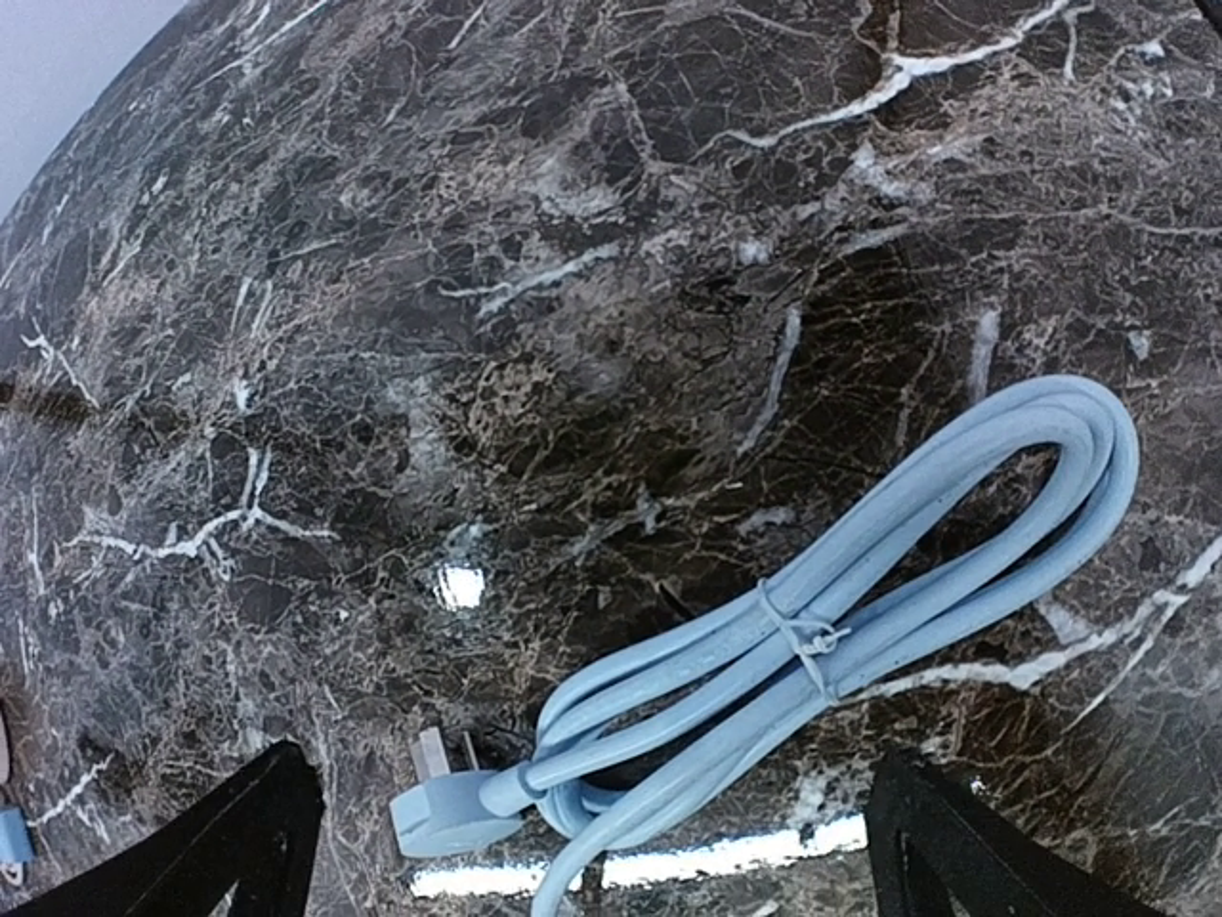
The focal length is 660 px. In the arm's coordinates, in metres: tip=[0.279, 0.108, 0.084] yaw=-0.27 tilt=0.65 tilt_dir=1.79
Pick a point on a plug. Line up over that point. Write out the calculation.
Plug: pixel (443, 820)
Where the gripper would land: (672, 710)
Gap right in the image: about -0.060 m
Gap up in the image: about -0.036 m
Image right, in the arm's axes = (cos(yaw), sin(yaw)) = (cos(-0.27), sin(-0.27)) = (0.964, -0.267)
Image up, in the arm's axes = (-sin(yaw), cos(yaw)) = (0.267, 0.964)
Move = gap right * image right + gap up * image up = -0.060 * (0.964, -0.267) + (-0.036) * (0.267, 0.964) = (-0.067, -0.019) m
Goal = tip + move = (0.279, 0.108) + (-0.067, -0.019) = (0.212, 0.089) m
Distance to move = sqrt((-0.067)^2 + (-0.019)^2) = 0.070 m
Already lined up (within 0.02 m)? 0.070 >= 0.02, so no
